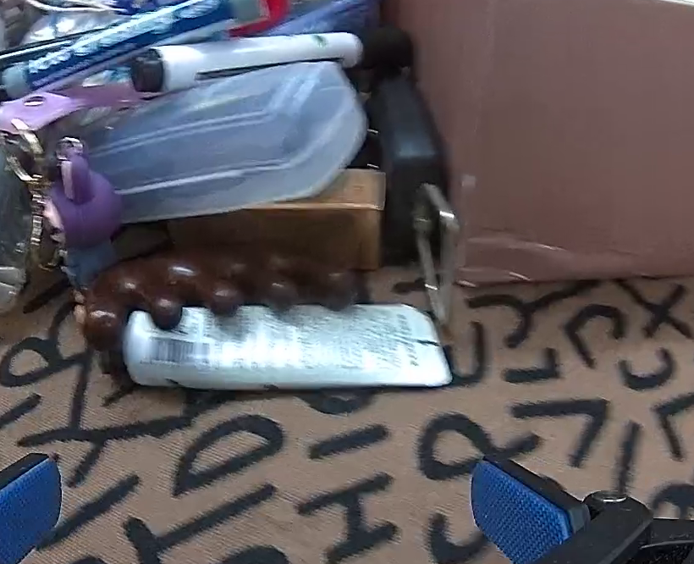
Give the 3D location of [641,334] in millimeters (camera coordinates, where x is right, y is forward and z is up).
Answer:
(114, 224, -19)

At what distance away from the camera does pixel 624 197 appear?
0.698 ft

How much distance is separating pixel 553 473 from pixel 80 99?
202mm

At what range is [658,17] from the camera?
162 mm

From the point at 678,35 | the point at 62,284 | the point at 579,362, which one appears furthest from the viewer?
the point at 62,284

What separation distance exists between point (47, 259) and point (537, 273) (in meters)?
0.190

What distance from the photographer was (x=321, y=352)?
0.674 feet

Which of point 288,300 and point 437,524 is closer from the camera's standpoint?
point 437,524

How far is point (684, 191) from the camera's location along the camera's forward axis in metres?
0.212

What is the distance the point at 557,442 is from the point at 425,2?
178mm

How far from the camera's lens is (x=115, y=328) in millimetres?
195

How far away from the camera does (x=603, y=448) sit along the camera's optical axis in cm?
18.9

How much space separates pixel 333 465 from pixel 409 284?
0.084 meters

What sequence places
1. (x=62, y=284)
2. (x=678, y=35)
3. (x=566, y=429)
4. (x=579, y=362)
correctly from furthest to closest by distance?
(x=62, y=284) > (x=579, y=362) > (x=566, y=429) > (x=678, y=35)

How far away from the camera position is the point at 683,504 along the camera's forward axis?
0.172m

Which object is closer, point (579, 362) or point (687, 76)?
point (687, 76)

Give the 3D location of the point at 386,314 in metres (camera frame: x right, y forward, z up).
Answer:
(0.014, 0.225, -0.011)

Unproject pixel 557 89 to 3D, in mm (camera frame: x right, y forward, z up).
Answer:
(65, 181, 59)

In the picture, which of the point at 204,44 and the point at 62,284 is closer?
the point at 204,44

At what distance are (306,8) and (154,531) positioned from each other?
213mm

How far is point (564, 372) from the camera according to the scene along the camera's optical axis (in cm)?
21.1

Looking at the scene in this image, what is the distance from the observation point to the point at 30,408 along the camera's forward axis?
19.7cm

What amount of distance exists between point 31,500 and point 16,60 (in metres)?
0.185
